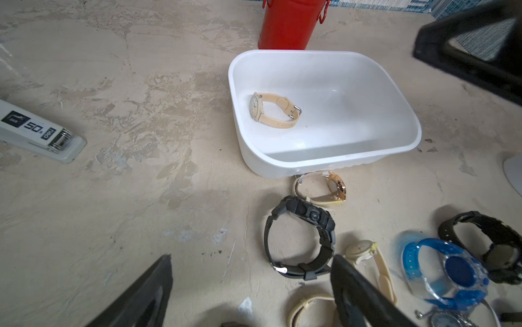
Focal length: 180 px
If the cream watch at x=291, y=109 were pushed to the chunky black watch at x=314, y=215, would it move closer to the viewer or farther from the viewer? Return JSON. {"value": "closer"}
To get to the cream watch at x=291, y=109, what vertical direction in the photo does the chunky black watch at x=314, y=215 need to move in? Return JSON. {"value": "up"}
